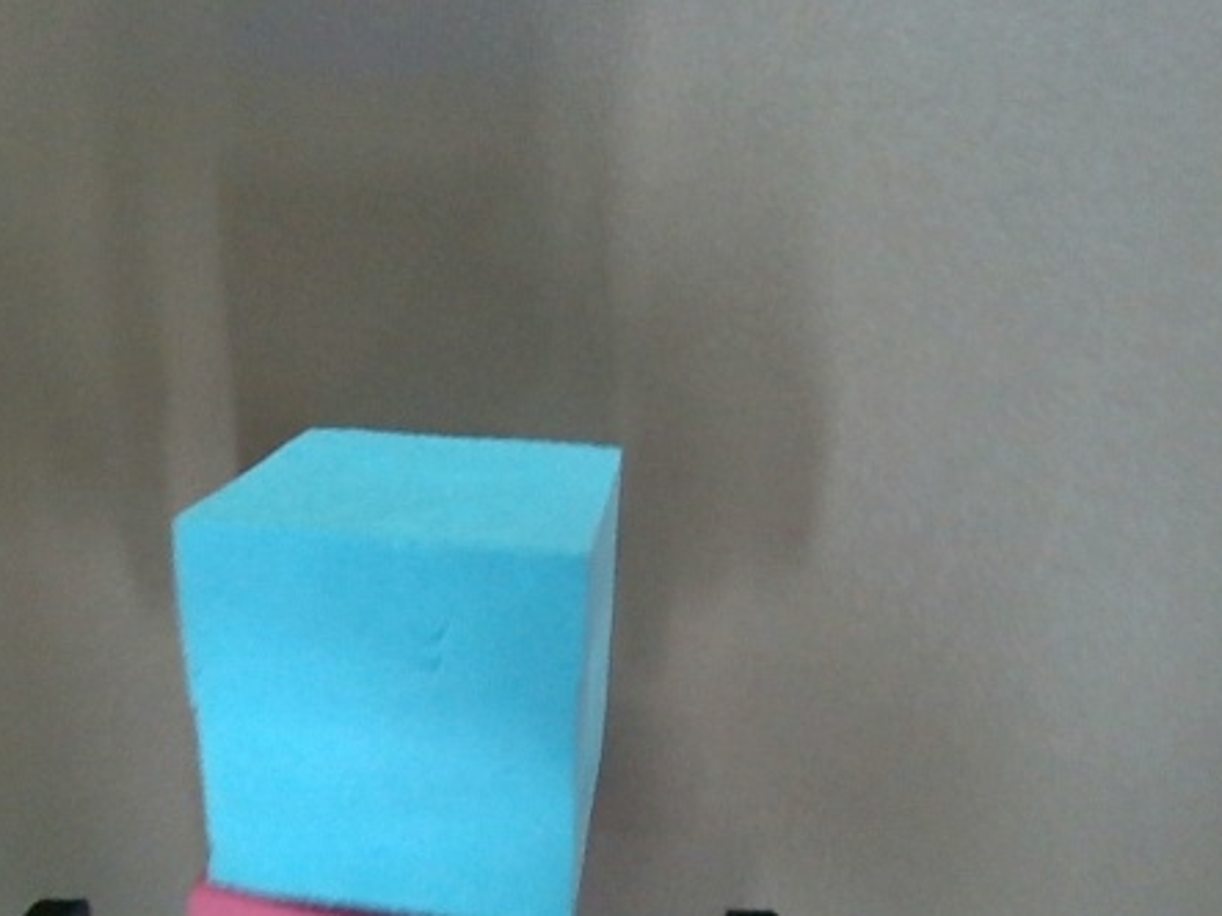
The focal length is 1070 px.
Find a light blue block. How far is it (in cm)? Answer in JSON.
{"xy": [393, 591], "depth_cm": 13.6}
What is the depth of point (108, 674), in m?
0.228
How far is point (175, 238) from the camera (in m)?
0.195
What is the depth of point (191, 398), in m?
0.204
